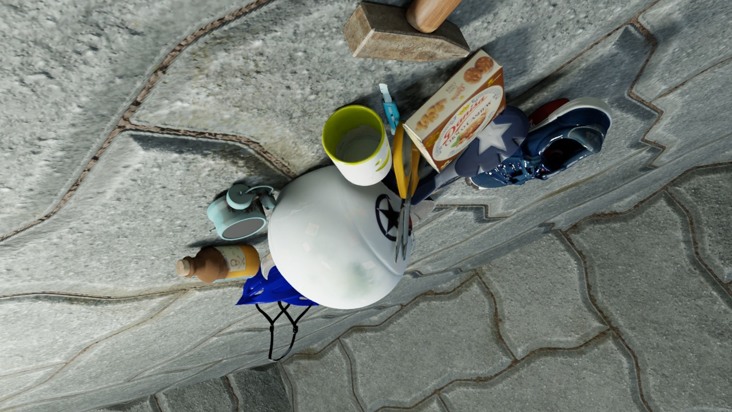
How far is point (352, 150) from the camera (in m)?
0.681
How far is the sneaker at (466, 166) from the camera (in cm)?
91.6
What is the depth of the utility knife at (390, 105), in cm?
72.8
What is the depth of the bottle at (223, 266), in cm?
98.5
